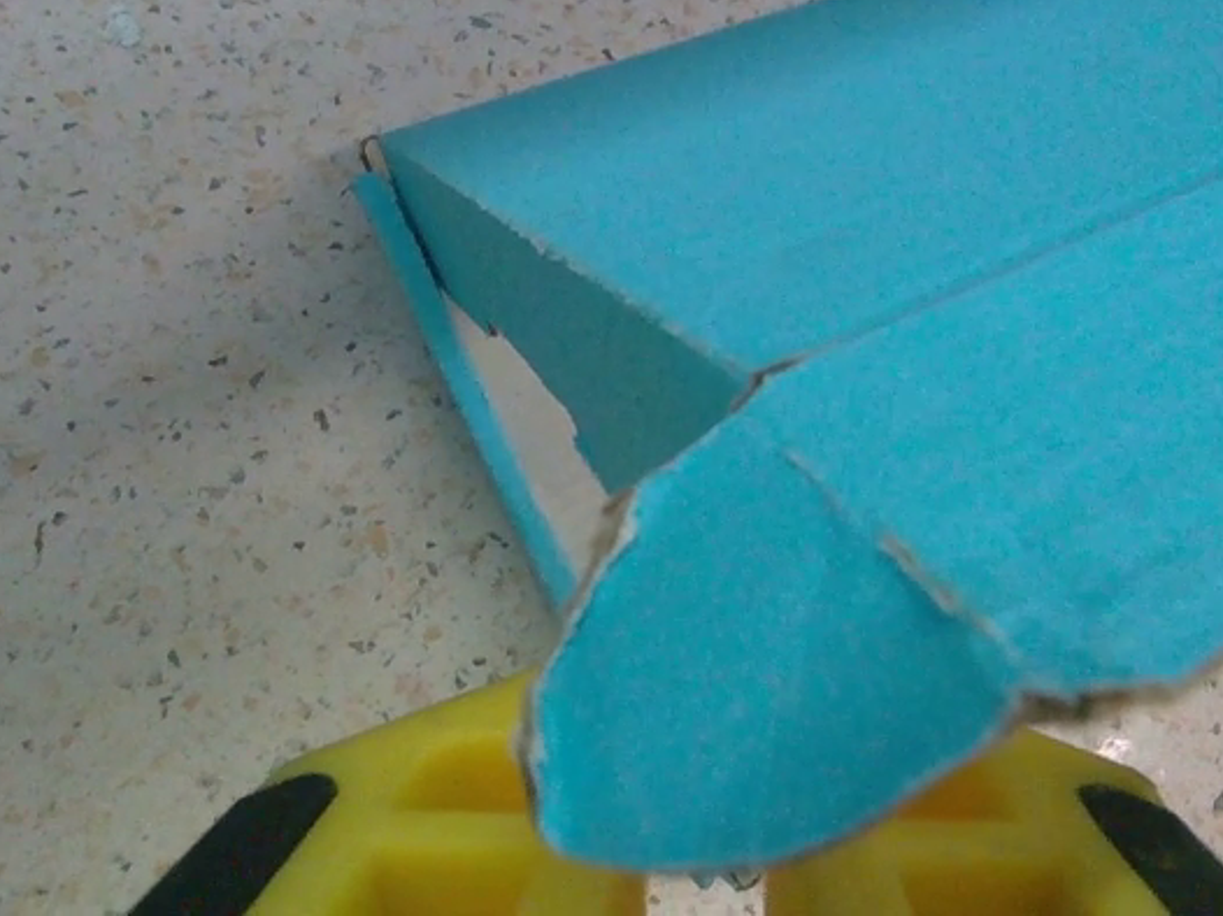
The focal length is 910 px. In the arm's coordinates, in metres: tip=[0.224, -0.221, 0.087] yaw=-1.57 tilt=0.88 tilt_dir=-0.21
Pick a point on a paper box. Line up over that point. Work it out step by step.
Paper box: pixel (968, 305)
Going straight down, the gripper lands at: (705, 689)
Offset right in the image ≈ 0.008 m
Offset up in the image ≈ 0.025 m
Image right, in the arm's axes = (cos(yaw), sin(yaw)) = (cos(-1.57), sin(-1.57)) = (0.001, -1.000)
Image up, in the arm's axes = (-sin(yaw), cos(yaw)) = (1.000, 0.001)
Move = offset right · image right + offset up · image up = 0.008 · (0.001, -1.000) + 0.025 · (1.000, 0.001) = (0.025, -0.008) m
Target = tip + move = (0.224, -0.221) + (0.025, -0.008) = (0.249, -0.229) m
Length of the move = √(0.025² + (-0.008)²) = 0.026 m
Lined up before moving (within 0.02 m)? 0.026 ≥ 0.02, so no
